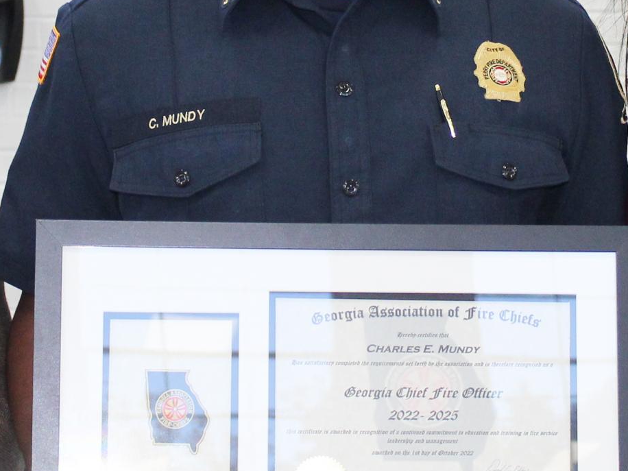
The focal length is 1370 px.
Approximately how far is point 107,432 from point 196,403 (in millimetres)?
111

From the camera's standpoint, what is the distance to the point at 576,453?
1670 mm

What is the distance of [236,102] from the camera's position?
1.77m

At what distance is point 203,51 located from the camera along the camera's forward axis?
1.80 metres

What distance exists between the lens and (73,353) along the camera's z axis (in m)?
1.63

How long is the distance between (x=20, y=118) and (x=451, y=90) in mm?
2588

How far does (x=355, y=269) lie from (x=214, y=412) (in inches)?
9.4

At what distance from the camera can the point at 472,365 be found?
5.43ft

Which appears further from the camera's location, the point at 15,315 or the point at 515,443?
the point at 15,315

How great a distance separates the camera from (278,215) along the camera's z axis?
176 cm

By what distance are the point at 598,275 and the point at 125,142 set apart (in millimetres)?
621

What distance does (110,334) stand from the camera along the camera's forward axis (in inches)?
64.2

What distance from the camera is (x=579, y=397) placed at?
1670mm

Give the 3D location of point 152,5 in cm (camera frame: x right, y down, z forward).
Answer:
(-22, -31, 183)

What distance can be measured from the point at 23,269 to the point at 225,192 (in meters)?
0.29

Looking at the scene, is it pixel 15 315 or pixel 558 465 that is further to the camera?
pixel 15 315

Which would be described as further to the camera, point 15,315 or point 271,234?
point 15,315

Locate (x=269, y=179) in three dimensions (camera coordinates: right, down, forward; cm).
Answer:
(-6, -7, 176)

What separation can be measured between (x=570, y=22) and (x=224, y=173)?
53 centimetres

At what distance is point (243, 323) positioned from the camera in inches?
64.2

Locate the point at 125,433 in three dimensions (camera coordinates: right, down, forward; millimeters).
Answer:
(-225, 234, 1636)
